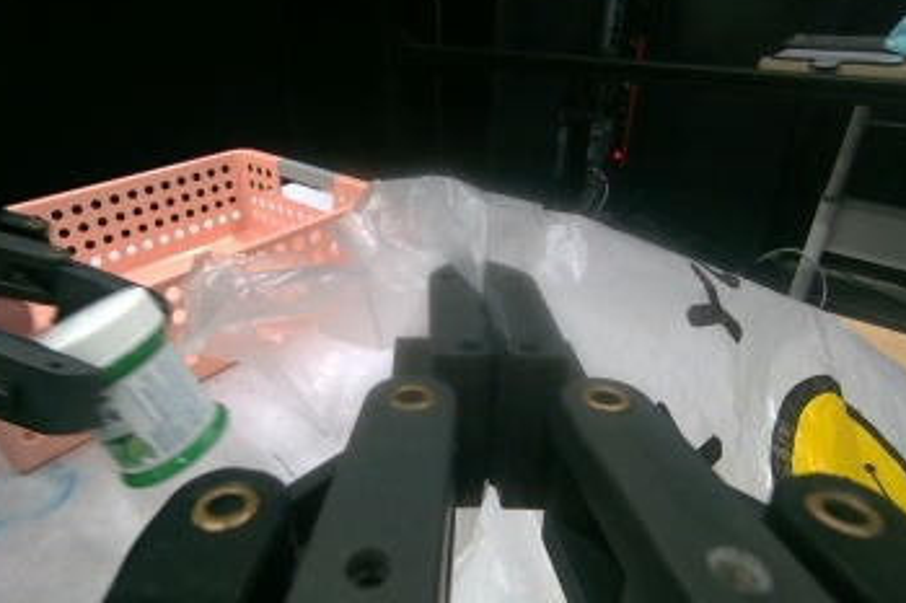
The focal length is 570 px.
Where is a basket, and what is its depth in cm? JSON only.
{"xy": [239, 200], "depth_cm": 55.4}
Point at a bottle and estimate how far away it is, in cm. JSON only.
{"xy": [159, 415], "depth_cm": 17.3}
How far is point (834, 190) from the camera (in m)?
1.355
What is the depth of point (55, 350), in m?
0.158
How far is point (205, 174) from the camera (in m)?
0.527
